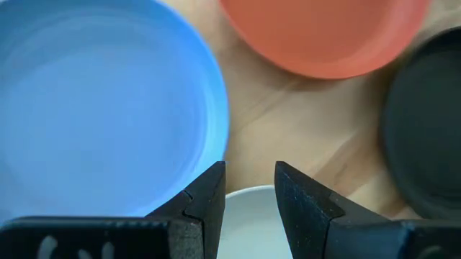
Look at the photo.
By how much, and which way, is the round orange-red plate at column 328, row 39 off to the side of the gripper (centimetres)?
7.8 right
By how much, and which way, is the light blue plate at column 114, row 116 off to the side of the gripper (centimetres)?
11.0 left
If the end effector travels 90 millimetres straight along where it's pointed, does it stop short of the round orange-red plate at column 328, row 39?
yes
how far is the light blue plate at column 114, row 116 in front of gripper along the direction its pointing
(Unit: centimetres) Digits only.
9.1
